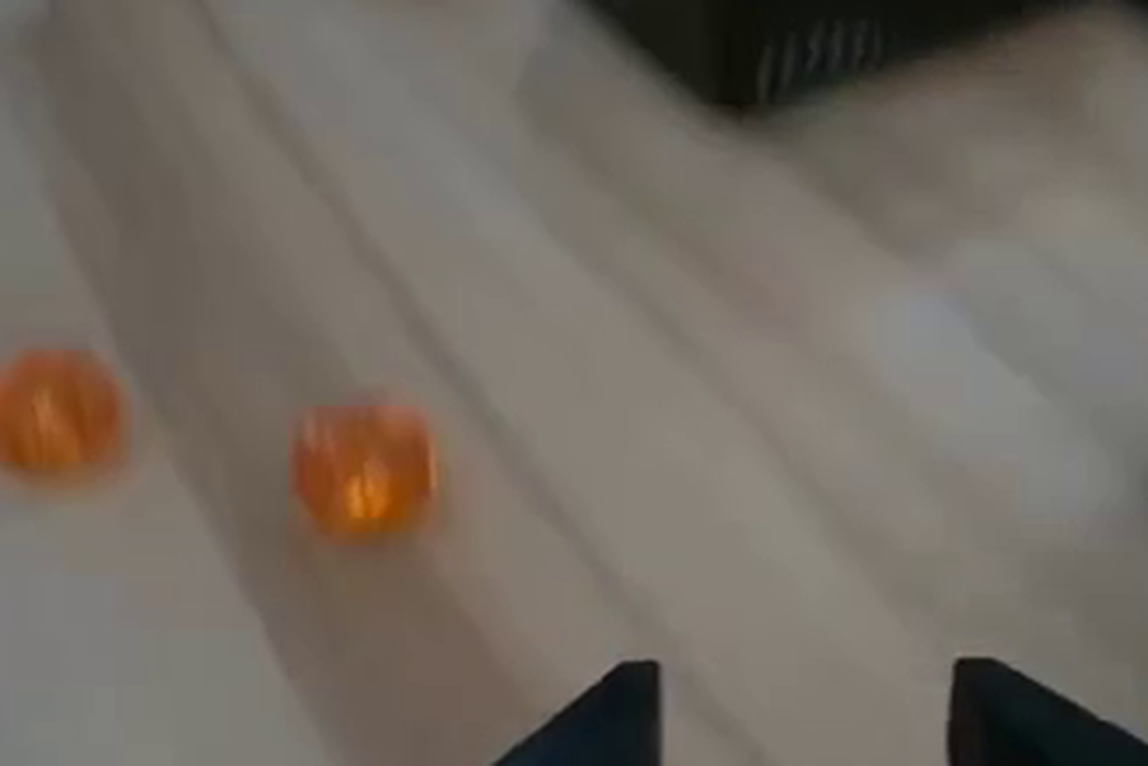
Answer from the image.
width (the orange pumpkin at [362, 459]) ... 23 millimeters.
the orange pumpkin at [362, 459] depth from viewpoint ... 187 millimeters.
